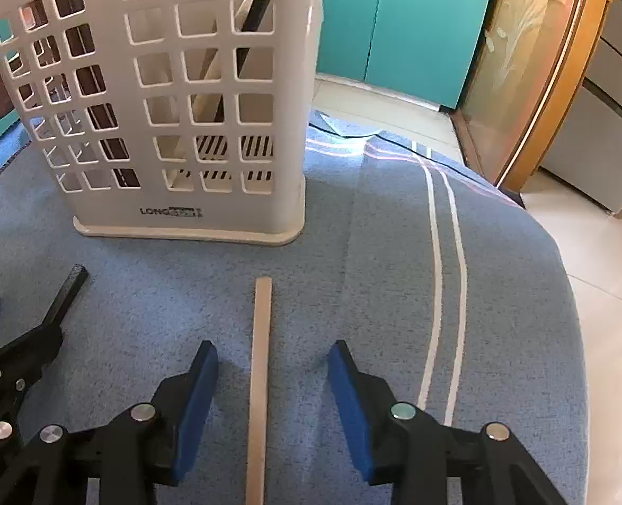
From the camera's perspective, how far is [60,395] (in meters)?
0.10

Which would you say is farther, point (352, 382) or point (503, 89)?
point (503, 89)

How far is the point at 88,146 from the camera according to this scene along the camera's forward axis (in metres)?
0.11

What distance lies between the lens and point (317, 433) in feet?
0.35

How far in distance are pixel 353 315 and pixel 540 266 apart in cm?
12.8

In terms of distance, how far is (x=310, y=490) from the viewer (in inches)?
3.62

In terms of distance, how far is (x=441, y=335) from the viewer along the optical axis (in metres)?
0.13

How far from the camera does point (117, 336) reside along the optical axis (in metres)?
0.12

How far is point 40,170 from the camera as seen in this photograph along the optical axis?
0.16 metres

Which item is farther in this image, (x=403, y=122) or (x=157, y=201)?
(x=403, y=122)

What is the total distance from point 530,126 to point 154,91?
35.18 inches

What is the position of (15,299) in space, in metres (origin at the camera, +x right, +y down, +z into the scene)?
(-0.153, 0.023, 0.117)

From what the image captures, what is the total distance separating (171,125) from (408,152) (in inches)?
6.86

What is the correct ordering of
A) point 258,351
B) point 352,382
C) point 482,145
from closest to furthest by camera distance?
point 352,382 → point 258,351 → point 482,145

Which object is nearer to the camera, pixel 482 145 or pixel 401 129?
pixel 482 145

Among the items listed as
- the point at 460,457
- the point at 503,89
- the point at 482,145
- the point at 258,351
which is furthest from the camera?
the point at 482,145

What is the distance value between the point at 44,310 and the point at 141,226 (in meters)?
0.07

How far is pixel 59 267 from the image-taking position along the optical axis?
0.14m

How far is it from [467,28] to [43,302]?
4.808 feet

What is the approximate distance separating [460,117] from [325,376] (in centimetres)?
141.0

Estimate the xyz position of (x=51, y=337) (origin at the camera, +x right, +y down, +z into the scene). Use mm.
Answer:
(-111, 36, 104)

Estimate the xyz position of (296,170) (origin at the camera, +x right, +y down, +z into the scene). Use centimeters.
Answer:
(-0.5, -3.5, 13.4)

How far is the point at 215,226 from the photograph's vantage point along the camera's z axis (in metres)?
0.15
